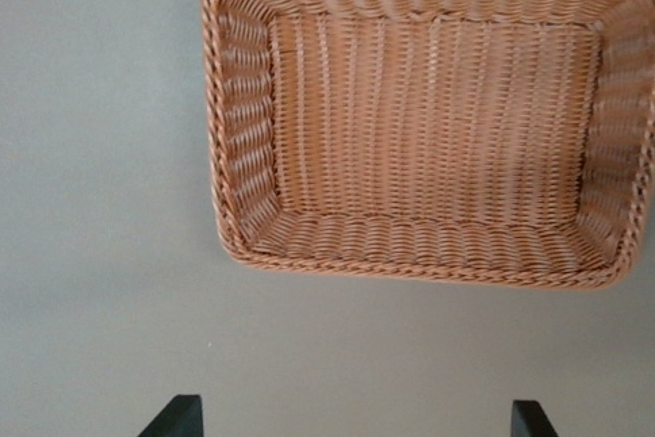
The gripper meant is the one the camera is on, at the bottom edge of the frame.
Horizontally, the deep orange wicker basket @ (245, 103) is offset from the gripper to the left.
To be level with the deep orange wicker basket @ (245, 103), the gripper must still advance 27.9 centimeters.
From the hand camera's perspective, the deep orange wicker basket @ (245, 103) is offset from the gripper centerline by 14.3 centimeters up.
